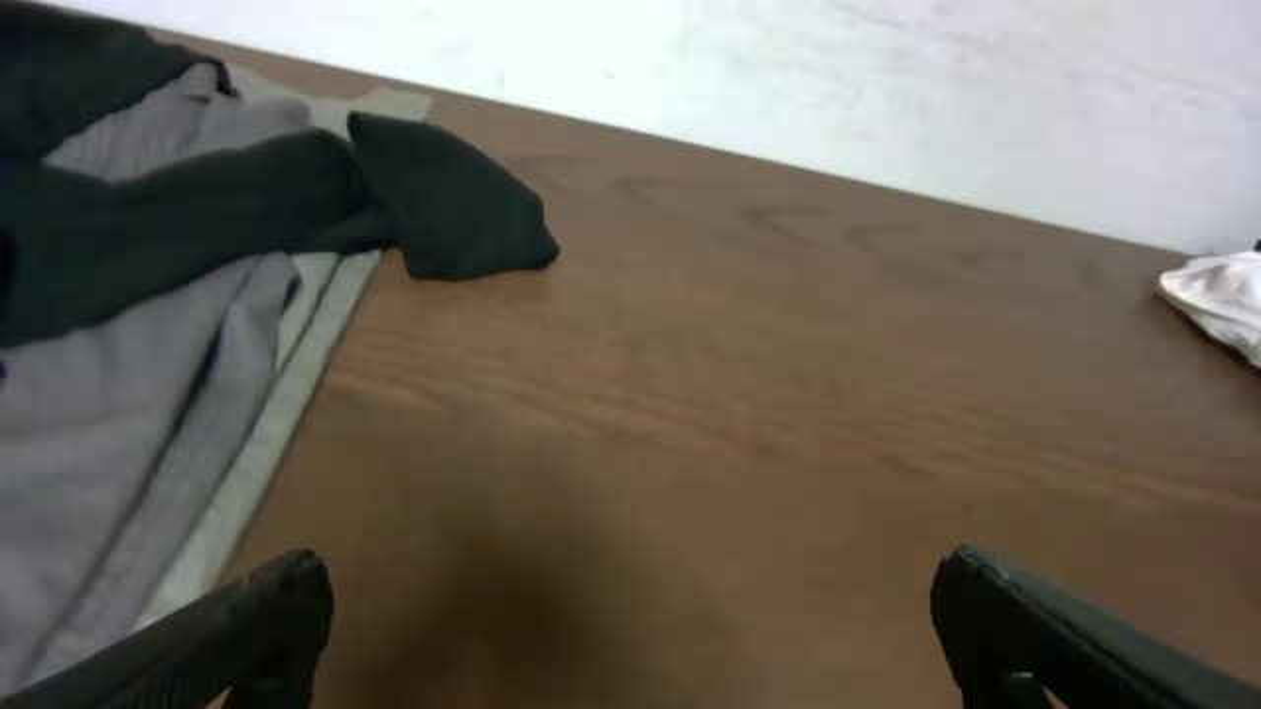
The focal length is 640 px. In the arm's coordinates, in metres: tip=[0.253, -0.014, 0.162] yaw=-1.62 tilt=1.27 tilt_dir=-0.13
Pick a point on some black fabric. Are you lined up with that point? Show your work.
Black fabric: pixel (304, 193)
Spot straight below the gripper: below the image
Error right in the image ≈ -0.155 m
Error up in the image ≈ 0.269 m
Image right, in the arm's axes = (cos(yaw), sin(yaw)) = (cos(-1.62), sin(-1.62)) = (-0.049, -0.999)
Image up, in the arm's axes = (-sin(yaw), cos(yaw)) = (0.999, -0.049)
Move = error right × image right + error up × image up = -0.155 × (-0.049, -0.999) + 0.269 × (0.999, -0.049) = (0.276, 0.142) m
Goal = tip + move = (0.253, -0.014) + (0.276, 0.142) = (0.529, 0.128) m
Length of the move = √(0.276² + 0.142²) = 0.310 m
Lined up (within 0.02 m)? 0.310 ≥ 0.02, so no
